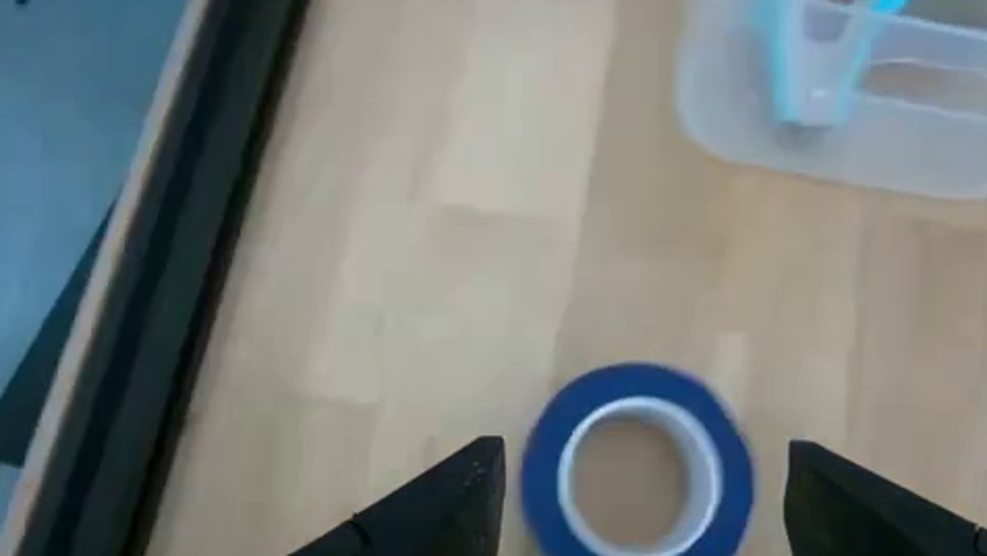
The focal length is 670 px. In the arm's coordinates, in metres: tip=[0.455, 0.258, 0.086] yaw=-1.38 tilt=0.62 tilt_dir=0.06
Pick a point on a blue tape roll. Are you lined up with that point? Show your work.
Blue tape roll: at (635, 480)
Where the gripper would land if it went straight down: (588, 495)
Offset right in the image ≈ 0.013 m
Offset up in the image ≈ 0.005 m
Image right, in the arm's axes = (cos(yaw), sin(yaw)) = (cos(-1.38), sin(-1.38)) = (0.190, -0.982)
Image up, in the arm's axes = (-sin(yaw), cos(yaw)) = (0.982, 0.190)
Move = offset right * image right + offset up * image up = 0.013 * (0.190, -0.982) + 0.005 * (0.982, 0.190) = (0.007, -0.012) m
New position = tip + move = (0.455, 0.258) + (0.007, -0.012) = (0.462, 0.246) m
Distance to move = sqrt(0.007^2 + (-0.012)^2) = 0.014 m
Lined up (within 0.02 m)? 0.014 < 0.02, so yes
